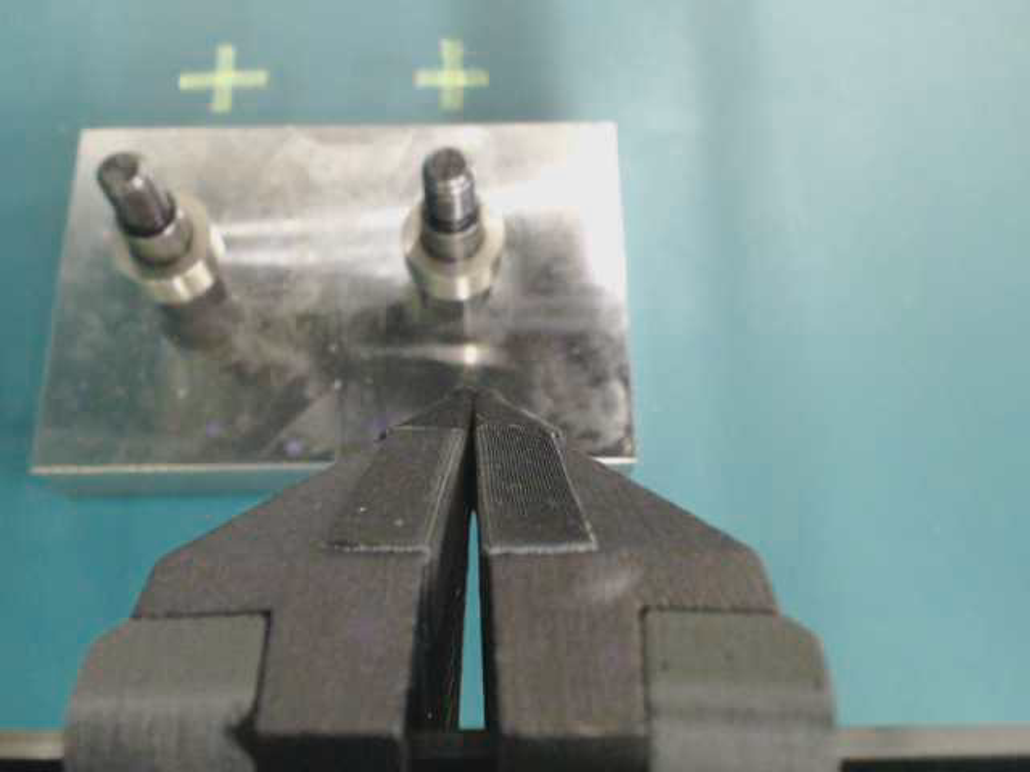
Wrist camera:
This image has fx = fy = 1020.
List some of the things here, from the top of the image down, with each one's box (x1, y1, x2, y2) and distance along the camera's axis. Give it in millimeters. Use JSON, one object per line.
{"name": "silver metal block", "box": [32, 124, 634, 492], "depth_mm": 261}
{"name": "metal threaded bolt", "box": [422, 148, 478, 233], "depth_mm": 221}
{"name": "metal threaded bolt", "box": [97, 153, 175, 238], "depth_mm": 222}

